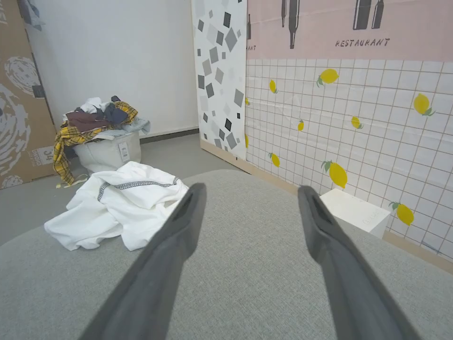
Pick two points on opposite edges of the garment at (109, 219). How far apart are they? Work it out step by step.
Real size: about 17.0 cm
Edges: (83, 247), (157, 168)
Apparent size = sqrt((157 - 83)^2 + (247 - 168)^2) = 108 px
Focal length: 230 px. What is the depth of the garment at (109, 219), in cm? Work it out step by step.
Distance from the camera = focal length * real size / apparent size = 230 * 17.0 / 108 = 36.2 cm
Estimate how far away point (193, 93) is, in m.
2.05
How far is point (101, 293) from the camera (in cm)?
26.0
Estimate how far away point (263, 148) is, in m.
1.24
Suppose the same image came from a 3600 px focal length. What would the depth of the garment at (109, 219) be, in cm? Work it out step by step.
Distance from the camera = focal length * real size / apparent size = 3600 * 17.0 / 108 = 566.7 cm
